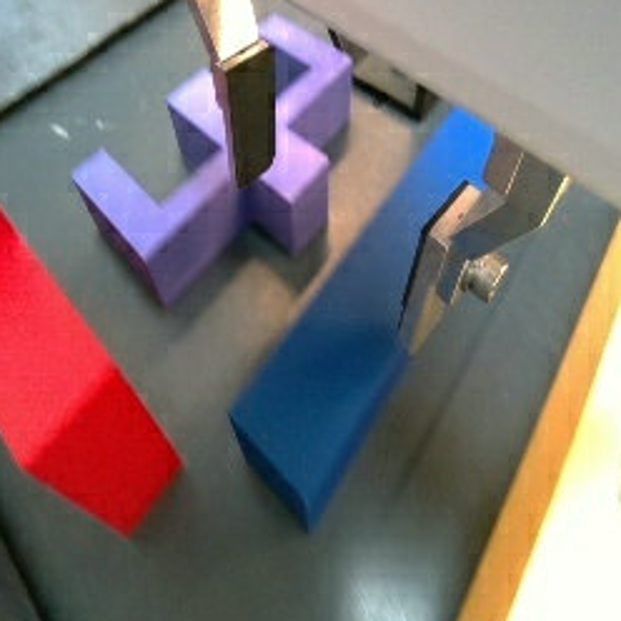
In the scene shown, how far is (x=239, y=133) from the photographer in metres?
0.13

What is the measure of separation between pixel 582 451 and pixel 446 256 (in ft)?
0.18

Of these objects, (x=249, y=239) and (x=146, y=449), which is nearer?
(x=146, y=449)

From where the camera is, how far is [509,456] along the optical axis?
165 millimetres

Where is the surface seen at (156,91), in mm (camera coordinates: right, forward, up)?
(-113, 285, 121)

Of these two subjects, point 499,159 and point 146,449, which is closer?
point 499,159

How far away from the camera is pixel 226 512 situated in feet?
0.52

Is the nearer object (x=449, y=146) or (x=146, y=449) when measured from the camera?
(x=146, y=449)

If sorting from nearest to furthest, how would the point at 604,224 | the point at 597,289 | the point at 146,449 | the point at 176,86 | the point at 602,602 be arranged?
1. the point at 602,602
2. the point at 146,449
3. the point at 597,289
4. the point at 604,224
5. the point at 176,86

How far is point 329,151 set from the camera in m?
0.25

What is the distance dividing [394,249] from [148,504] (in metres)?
0.13

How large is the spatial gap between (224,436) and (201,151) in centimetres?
12.9

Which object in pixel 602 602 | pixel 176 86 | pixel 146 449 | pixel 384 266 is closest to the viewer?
pixel 602 602

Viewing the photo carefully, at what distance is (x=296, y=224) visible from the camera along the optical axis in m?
0.20

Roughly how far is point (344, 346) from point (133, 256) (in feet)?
0.37

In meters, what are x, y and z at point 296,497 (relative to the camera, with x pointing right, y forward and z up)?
(-0.005, 0.131, -0.047)

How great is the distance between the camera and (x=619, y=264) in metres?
0.17

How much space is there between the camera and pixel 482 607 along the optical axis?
0.388 ft

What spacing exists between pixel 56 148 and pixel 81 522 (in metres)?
0.20

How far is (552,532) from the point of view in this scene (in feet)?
0.33

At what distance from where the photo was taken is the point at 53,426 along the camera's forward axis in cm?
10.4

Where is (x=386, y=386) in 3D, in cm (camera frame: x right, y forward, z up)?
(3.0, 15.7, -2.3)
